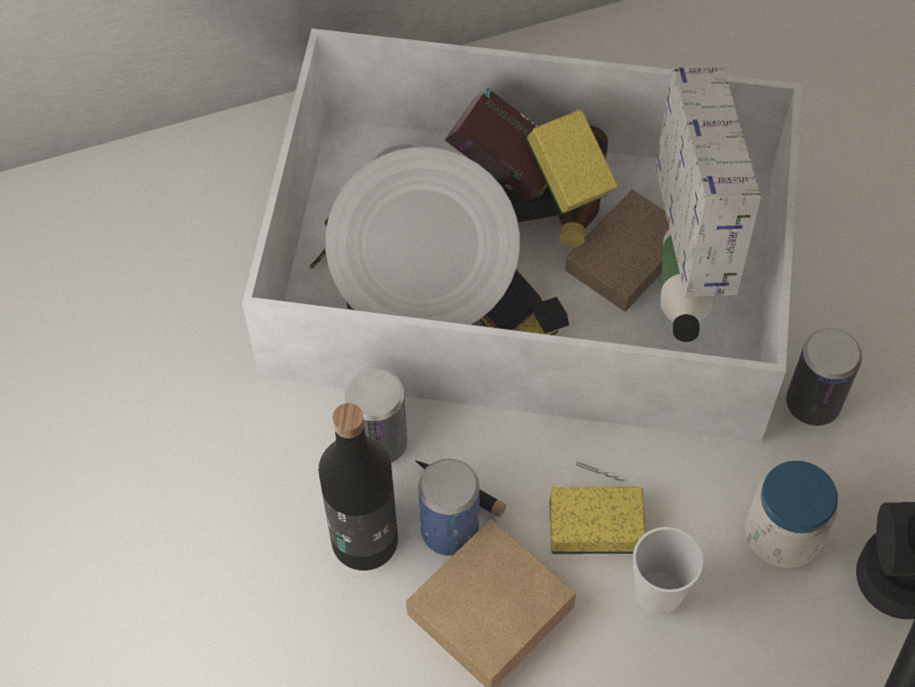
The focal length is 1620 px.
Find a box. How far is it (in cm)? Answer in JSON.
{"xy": [491, 604], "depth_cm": 175.5}
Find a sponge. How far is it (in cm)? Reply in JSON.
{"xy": [596, 519], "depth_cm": 181.3}
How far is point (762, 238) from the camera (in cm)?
204.0
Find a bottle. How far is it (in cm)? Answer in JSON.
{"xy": [358, 494], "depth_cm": 165.5}
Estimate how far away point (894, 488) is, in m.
1.869
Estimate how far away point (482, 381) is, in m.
1.873
